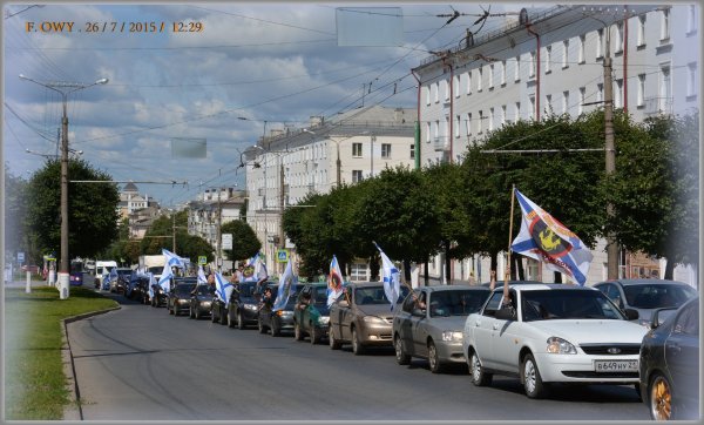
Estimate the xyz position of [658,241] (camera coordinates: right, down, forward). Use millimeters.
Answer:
(8281, 776, 34125)

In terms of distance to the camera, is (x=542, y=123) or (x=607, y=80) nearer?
(x=607, y=80)

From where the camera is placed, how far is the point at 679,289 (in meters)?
23.0

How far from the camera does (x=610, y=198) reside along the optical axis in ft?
110

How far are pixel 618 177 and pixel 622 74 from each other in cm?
2437

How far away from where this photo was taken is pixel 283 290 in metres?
34.9

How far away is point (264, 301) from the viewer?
37.8 metres

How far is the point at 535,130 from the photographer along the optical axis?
46656 mm

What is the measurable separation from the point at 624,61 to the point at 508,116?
51.8ft

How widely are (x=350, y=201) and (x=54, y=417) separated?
59.0 metres

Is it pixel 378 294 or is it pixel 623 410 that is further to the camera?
pixel 378 294

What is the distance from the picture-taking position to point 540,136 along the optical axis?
45.6 m

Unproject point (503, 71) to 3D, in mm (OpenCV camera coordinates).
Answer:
(8690, -8086, 72312)

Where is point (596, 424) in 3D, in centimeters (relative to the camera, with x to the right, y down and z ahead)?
(259, 224, 1337)

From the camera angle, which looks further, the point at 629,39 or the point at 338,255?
the point at 338,255

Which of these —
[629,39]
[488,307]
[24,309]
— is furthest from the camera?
[629,39]

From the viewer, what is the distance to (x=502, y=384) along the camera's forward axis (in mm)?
19344

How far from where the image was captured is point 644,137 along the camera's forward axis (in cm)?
3584

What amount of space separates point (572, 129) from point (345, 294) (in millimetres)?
19100

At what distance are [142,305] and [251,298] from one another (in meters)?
27.1

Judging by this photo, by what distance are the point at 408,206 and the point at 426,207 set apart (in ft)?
2.94

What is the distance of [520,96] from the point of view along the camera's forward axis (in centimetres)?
7006

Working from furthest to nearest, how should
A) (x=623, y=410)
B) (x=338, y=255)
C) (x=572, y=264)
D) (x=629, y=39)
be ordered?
1. (x=338, y=255)
2. (x=629, y=39)
3. (x=572, y=264)
4. (x=623, y=410)
